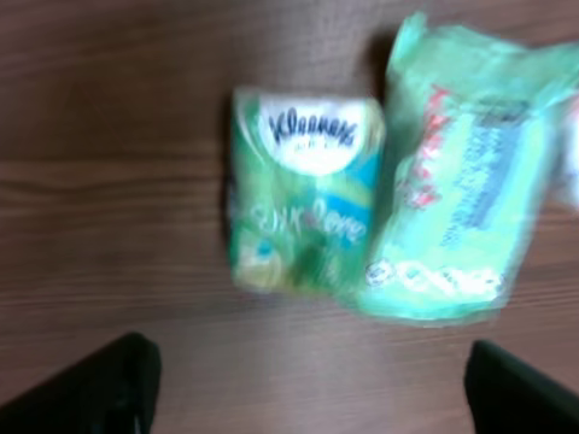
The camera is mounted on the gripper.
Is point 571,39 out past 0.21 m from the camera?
Nope.
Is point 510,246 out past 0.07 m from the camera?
Yep.
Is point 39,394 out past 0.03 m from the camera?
Yep.
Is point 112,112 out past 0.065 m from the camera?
Yep.
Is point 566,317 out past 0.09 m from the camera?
Yep.
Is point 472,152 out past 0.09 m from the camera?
Yep.
